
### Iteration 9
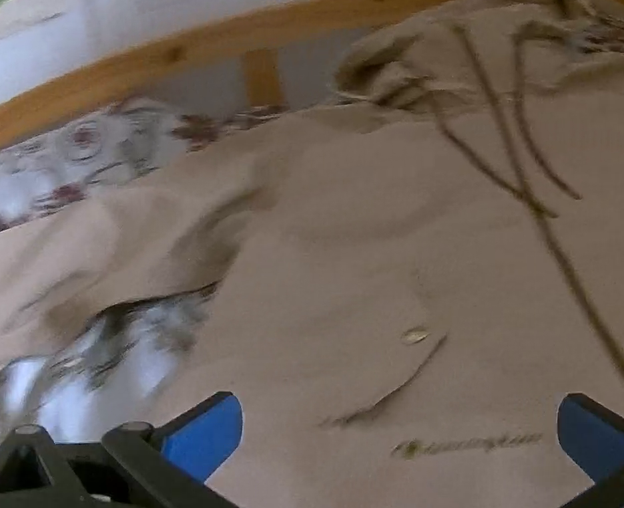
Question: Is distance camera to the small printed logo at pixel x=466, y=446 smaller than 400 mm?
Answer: yes


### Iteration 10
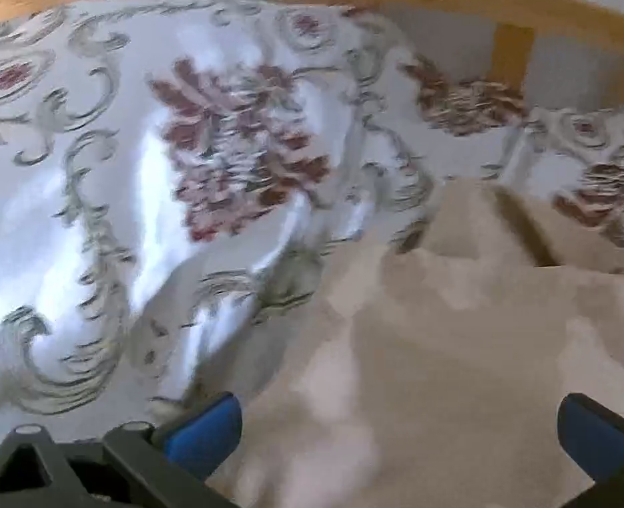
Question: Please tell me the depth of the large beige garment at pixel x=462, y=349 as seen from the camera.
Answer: 255 mm

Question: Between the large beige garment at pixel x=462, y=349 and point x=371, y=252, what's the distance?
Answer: 95 mm

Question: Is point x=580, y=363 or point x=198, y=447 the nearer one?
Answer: point x=198, y=447

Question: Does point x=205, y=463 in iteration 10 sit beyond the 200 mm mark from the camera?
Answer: no

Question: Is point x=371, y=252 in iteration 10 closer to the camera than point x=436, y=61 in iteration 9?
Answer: yes

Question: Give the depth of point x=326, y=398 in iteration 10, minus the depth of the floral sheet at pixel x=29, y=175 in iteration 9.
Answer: -299 mm

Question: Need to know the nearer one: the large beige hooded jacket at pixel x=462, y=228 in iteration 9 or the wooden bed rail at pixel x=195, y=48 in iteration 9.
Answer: the large beige hooded jacket

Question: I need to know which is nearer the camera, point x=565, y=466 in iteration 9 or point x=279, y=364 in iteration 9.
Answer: point x=565, y=466 in iteration 9

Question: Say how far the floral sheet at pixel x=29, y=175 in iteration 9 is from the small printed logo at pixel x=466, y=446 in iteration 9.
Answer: 554 mm

